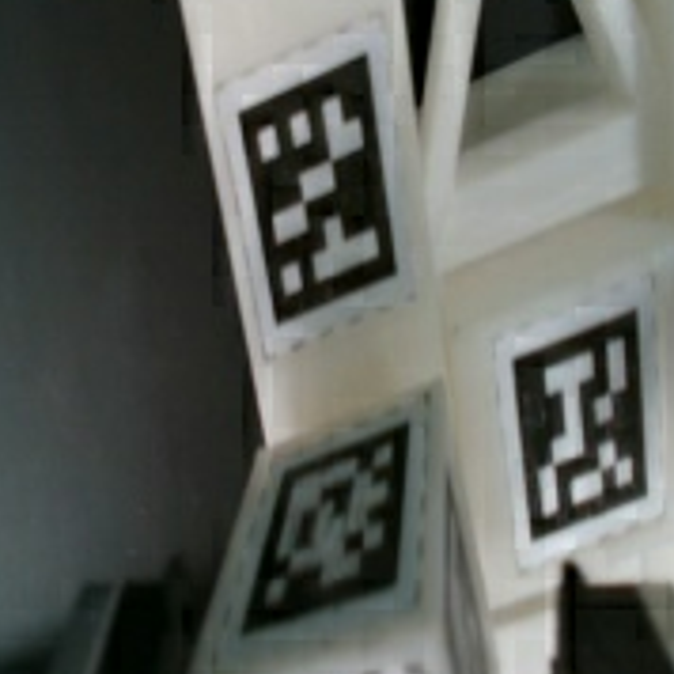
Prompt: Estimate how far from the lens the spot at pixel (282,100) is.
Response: 89mm

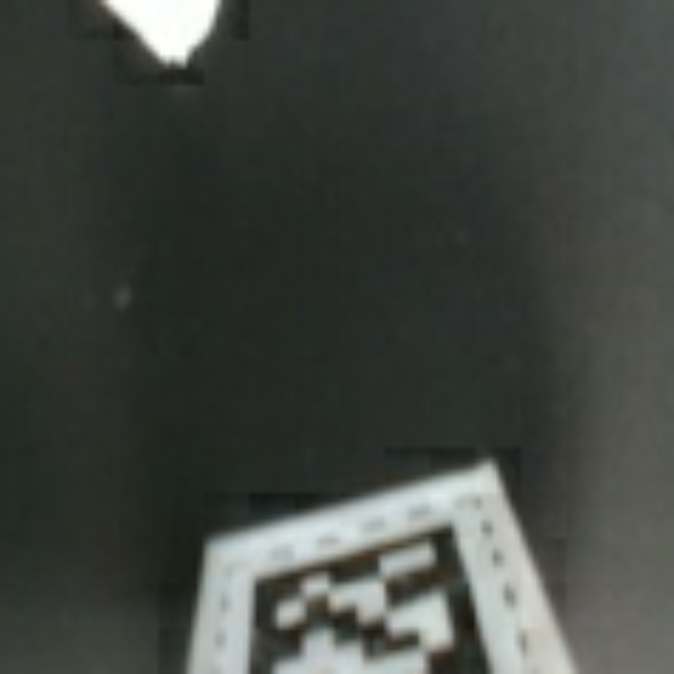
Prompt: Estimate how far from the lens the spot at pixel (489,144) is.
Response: 89mm

